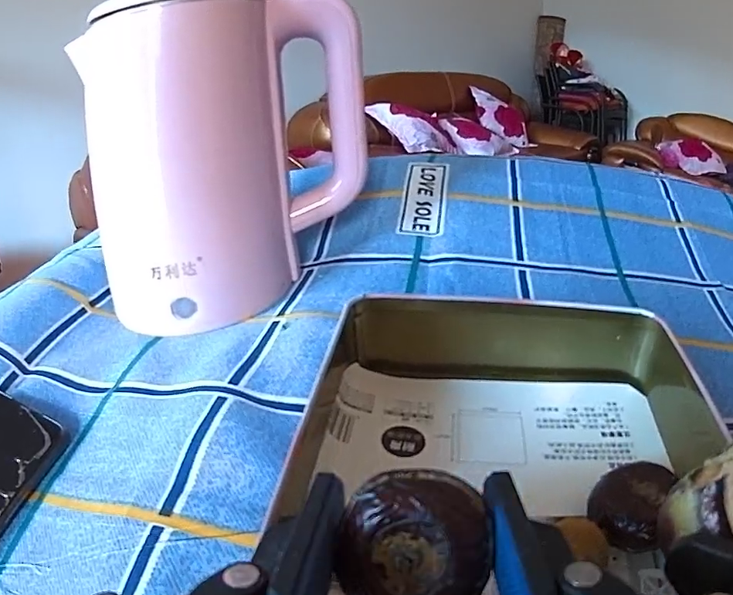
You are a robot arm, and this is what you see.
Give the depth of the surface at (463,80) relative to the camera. Roughly 300.1 cm from the viewpoint.
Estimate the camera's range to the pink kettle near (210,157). Roughly 25.8 cm from the viewpoint.
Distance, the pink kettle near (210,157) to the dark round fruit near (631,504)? Roughly 26.8 cm in a straight line.
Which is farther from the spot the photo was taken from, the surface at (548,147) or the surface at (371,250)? That's the surface at (548,147).
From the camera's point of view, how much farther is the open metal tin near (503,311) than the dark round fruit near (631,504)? About 8.2 cm further away.
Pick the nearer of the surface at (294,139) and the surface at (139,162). The surface at (139,162) is closer to the camera.
